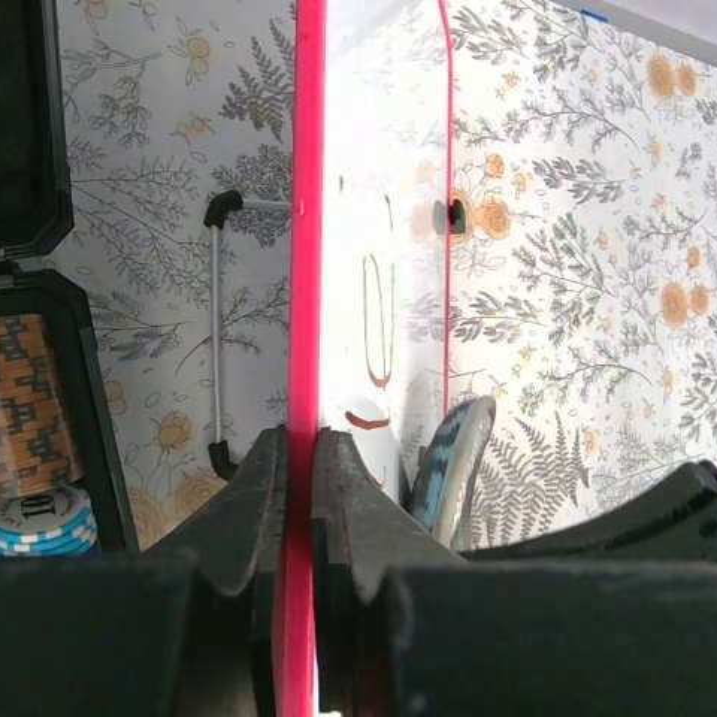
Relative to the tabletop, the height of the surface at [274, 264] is zero centimetres.
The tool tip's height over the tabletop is twenty centimetres.
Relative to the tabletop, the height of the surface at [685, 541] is twenty centimetres.
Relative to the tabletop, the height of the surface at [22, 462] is seven centimetres.
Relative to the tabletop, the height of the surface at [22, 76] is eight centimetres.
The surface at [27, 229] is six centimetres above the tabletop.
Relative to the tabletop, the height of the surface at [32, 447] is seven centimetres.
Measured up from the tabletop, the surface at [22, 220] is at six centimetres.
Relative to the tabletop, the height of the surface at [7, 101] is seven centimetres.
